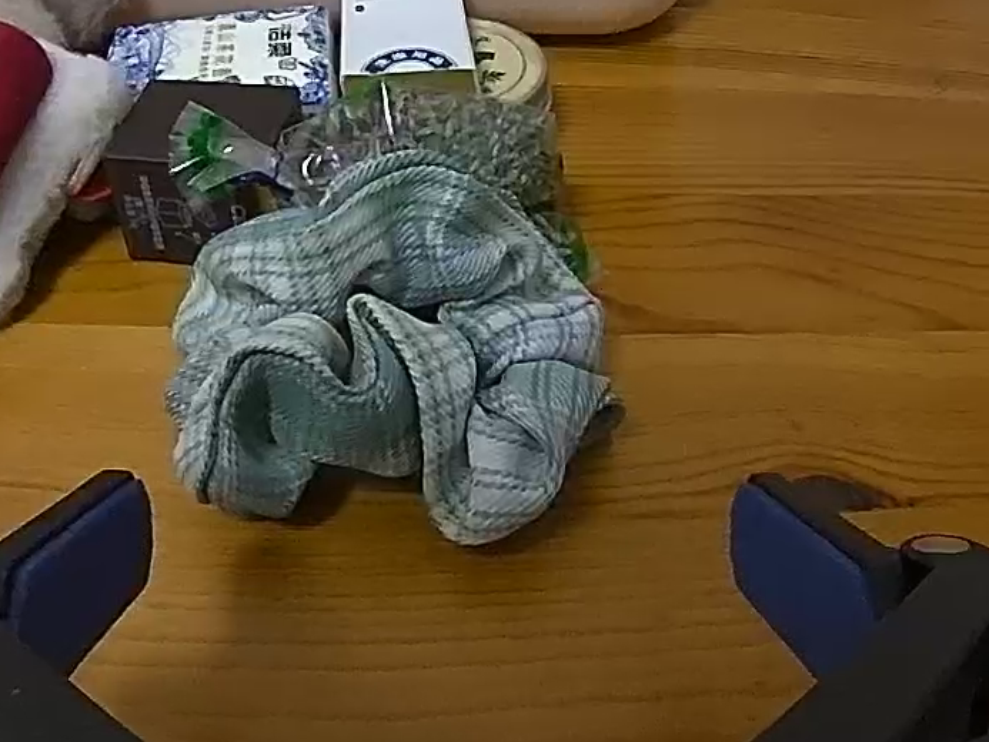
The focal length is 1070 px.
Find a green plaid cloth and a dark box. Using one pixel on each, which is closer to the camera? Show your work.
Green plaid cloth: pixel (310, 356), depth ≈ 17.3 cm
Dark box: pixel (144, 220), depth ≈ 24.1 cm
Depths: 17.3 < 24.1
Answer: green plaid cloth
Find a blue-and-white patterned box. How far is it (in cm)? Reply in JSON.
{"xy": [239, 46], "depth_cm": 28.1}
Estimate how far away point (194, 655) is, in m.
0.174
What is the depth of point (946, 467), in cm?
20.2
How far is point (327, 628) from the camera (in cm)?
17.9
